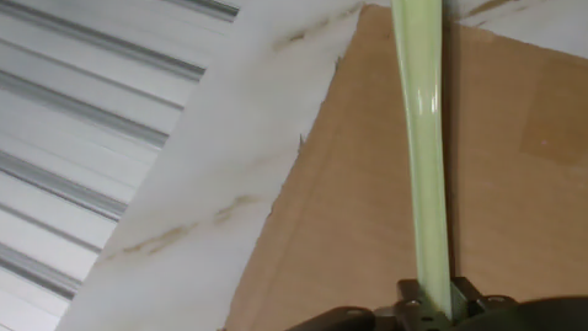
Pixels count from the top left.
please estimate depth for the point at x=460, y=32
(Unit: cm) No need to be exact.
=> about 31 cm
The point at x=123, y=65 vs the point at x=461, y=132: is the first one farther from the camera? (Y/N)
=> Y
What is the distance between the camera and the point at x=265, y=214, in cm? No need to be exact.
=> about 29 cm
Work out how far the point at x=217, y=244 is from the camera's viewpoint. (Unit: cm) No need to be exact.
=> about 29 cm
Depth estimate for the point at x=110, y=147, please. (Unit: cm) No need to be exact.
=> about 33 cm
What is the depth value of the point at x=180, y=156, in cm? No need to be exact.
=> about 32 cm
